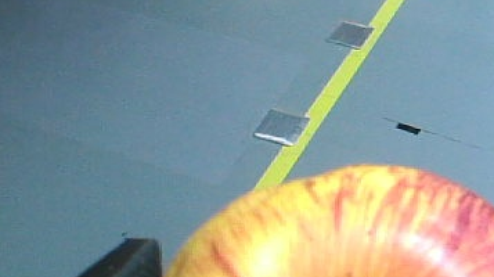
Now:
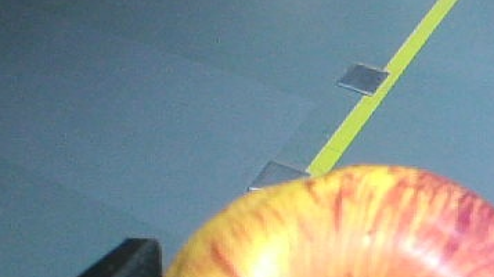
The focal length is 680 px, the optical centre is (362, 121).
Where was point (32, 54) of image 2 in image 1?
[30, 28]
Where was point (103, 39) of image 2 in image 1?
[97, 11]
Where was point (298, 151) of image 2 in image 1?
[296, 100]
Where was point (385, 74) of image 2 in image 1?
[370, 29]
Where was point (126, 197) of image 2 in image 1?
[138, 147]
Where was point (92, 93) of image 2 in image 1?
[93, 59]
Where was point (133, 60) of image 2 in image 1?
[129, 28]
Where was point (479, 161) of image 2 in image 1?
[462, 99]
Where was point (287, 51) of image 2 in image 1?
[275, 14]
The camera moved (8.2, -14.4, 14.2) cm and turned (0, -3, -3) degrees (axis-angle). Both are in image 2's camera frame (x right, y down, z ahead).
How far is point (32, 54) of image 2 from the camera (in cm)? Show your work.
In image 1: (30, 28)
Lens distortion: small
With the camera's turn undone = (30, 28) rotated by (0, 3, 3) degrees = (78, 14)
Shift in x = 78 − 32 = 46 px
Pixels from centre = 78 − 362 = -284 px
Depth = (focal length × move right − pixels from centre × move ahead) ÷ shift = (680 × 8.2 − (-284) × 14.2) ÷ 46 = (5576 − (-4032.8)) ÷ 46 = 9608.8 ÷ 46 = 208.9 cm
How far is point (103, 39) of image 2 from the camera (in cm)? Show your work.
In image 1: (97, 11)
Lens distortion: small
With the camera's turn undone = (97, 11) rotated by (0, 3, 3) degrees = (143, 0)
Shift in x = 143 − 103 = 40 px
Pixels from centre = 143 − 362 = -219 px
Depth = (focal length × move right − pixels from centre × move ahead) ÷ shift = (680 × 8.2 − (-219) × 14.2) ÷ 40 = (5576 − (-3109.8)) ÷ 40 = 8685.8 ÷ 40 = 217.1 cm
